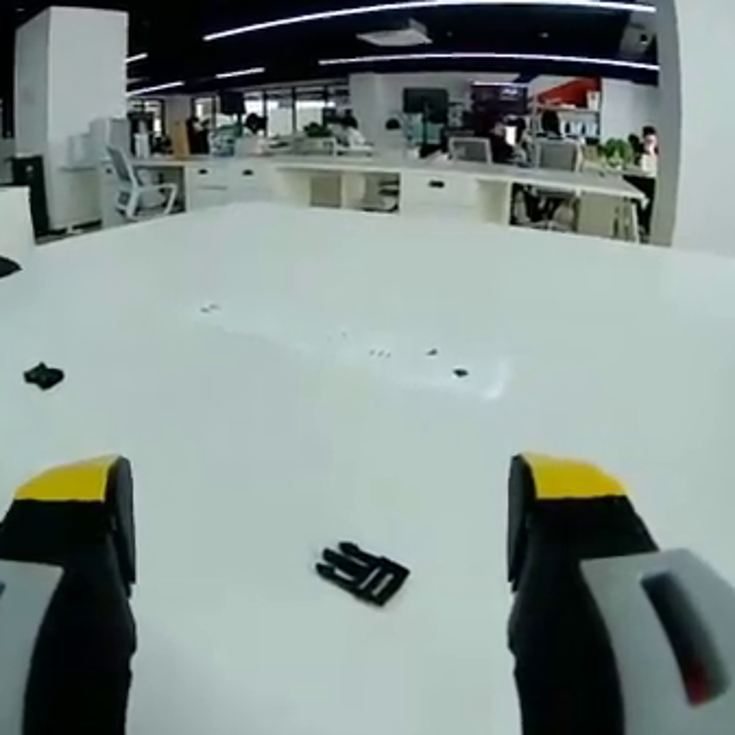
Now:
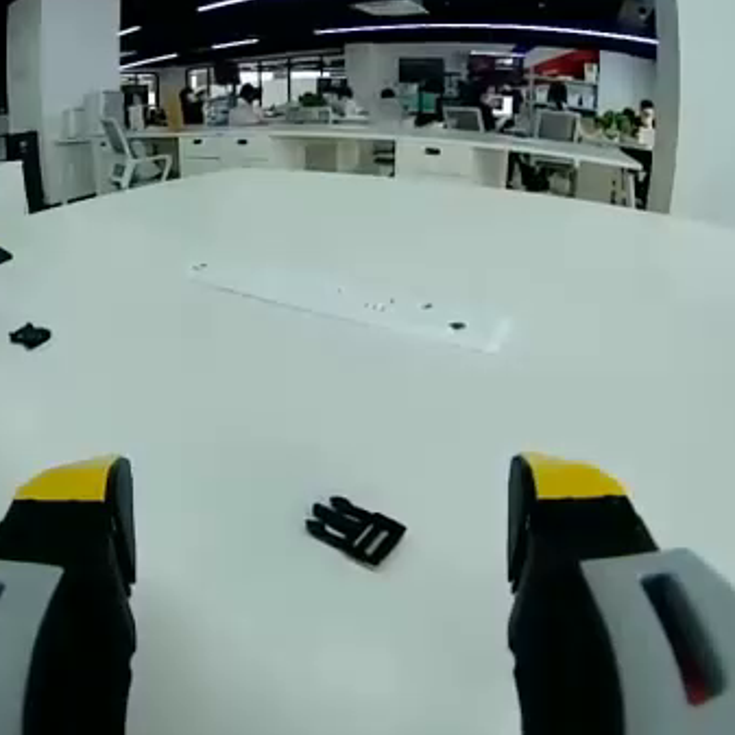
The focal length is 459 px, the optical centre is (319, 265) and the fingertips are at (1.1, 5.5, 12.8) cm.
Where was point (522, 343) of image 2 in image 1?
[522, 387]
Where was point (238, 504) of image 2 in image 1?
[249, 548]
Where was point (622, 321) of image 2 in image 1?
[621, 361]
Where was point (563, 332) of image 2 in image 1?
[563, 374]
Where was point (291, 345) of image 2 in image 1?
[299, 391]
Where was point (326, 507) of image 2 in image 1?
[335, 551]
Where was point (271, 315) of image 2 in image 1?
[277, 358]
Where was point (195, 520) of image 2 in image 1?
[206, 562]
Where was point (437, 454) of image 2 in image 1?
[439, 499]
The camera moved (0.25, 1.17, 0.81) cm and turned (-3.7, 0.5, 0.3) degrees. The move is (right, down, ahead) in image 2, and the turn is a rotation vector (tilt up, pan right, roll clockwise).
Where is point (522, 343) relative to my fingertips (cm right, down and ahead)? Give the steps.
Same point in image 1: (522, 387)
Lens distortion: too large to triangulate
Depth ≈ 26.7 cm
Right of the camera ≈ 12.8 cm
Down from the camera ≈ 4.9 cm
From the fingertips = (right, down, depth) − fingertips = (12.8, 4.9, 26.7) − (1.1, 5.5, 12.8) = (11.7, -0.6, 13.9) cm
Between the fingers? no
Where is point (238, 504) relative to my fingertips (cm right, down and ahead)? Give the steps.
Same point in image 1: (249, 548)
Lens distortion: too large to triangulate
Depth ≈ 15.5 cm
Right of the camera ≈ -3.1 cm
Down from the camera ≈ 9.1 cm
From the fingertips = (right, down, depth) − fingertips = (-3.1, 9.1, 15.5) − (1.1, 5.5, 12.8) = (-4.2, 3.6, 2.7) cm
Between the fingers? no
